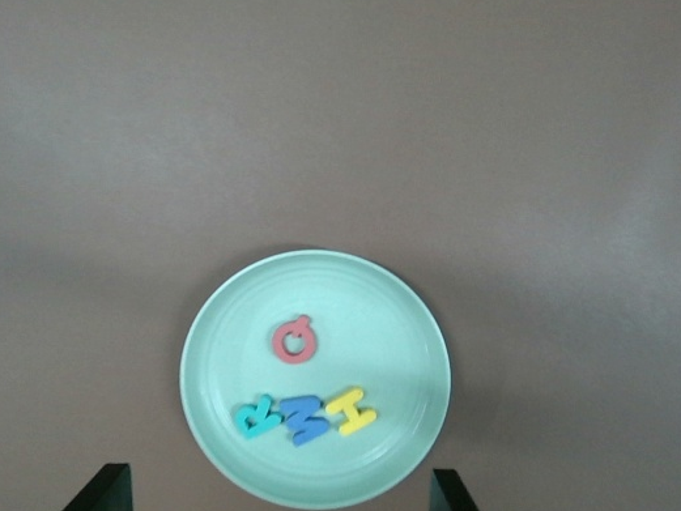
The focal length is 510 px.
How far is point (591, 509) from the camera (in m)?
0.413
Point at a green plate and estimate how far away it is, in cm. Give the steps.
Location: (381, 341)
Endpoints: (222, 286), (408, 472)
Apparent size = √((408 - 222)² + (472 - 286)²) = 263 px
Physical size ≈ 19.7 cm
Distance = focal length · physical size / apparent size = 510 · 19.7 / 263 = 38.2 cm
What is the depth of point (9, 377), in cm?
40.5
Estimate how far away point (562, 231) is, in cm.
37.4
